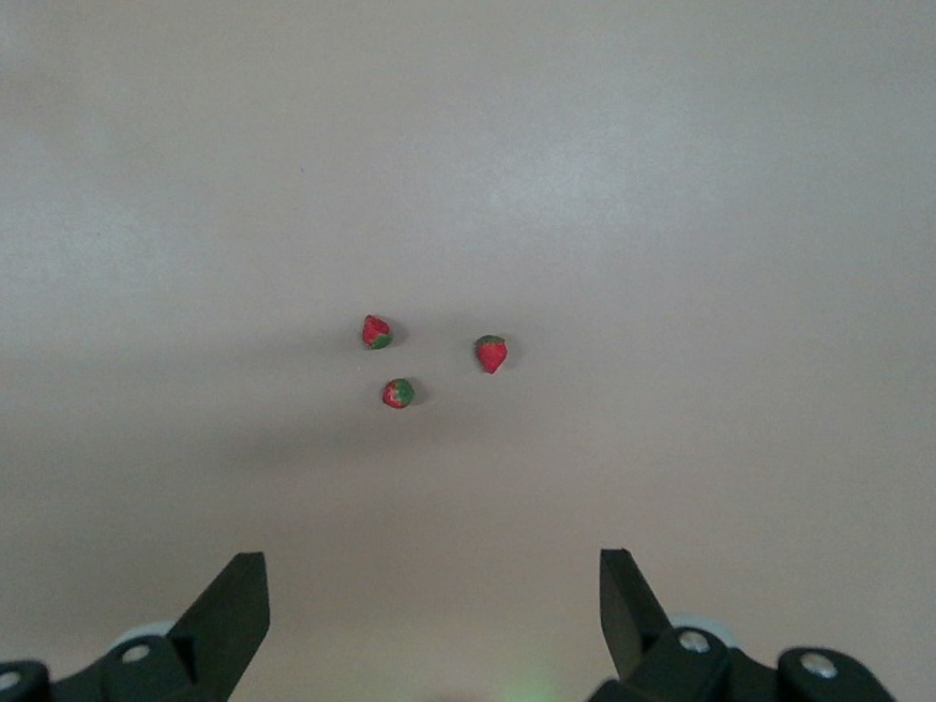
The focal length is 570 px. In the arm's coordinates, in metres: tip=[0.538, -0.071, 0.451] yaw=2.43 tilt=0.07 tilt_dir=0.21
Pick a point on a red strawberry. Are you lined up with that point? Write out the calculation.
Red strawberry: pixel (489, 347)
Where the gripper would land: (476, 333)
Gap right in the picture ≈ 0.014 m
Gap up in the picture ≈ -0.010 m
Picture right, in the arm's axes = (cos(yaw), sin(yaw)) = (cos(2.43), sin(2.43)) = (-0.757, 0.653)
Picture up, in the arm's axes = (-sin(yaw), cos(yaw)) = (-0.653, -0.757)
Move = gap right * picture right + gap up * picture up = 0.014 * (-0.757, 0.653) + (-0.010) * (-0.653, -0.757) = (-0.004, 0.017) m
Target = tip + move = (0.538, -0.071) + (-0.004, 0.017) = (0.534, -0.054) m
Length of the move = sqrt((-0.004)^2 + 0.017^2) = 0.017 m
Lined up (within 0.02 m)? 0.017 < 0.02, so yes
